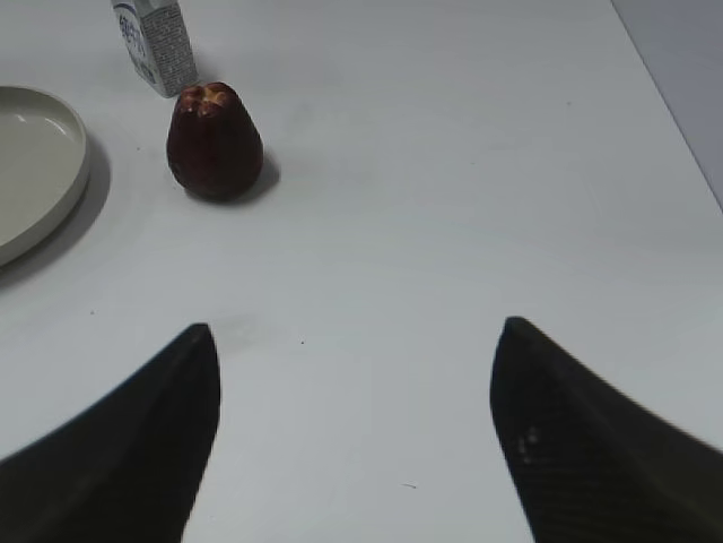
the point at 390,181 to the apple seen at 214,140 straight line (cm) = 15
spatial distance the point at 425,223 to the point at 307,45 (cm) = 28
more remote of the point at 574,249 and the point at 7,117 = point at 7,117
Euclidean the point at 574,249–the point at 7,117 (cm) = 52
which nearer the apple seen at 214,140 vs the point at 307,45 = apple seen at 214,140
the point at 390,372 vs the point at 390,181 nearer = point at 390,372
depth reading for the point at 543,235 (cm) = 43
the point at 425,223 range from camera (cm) = 44
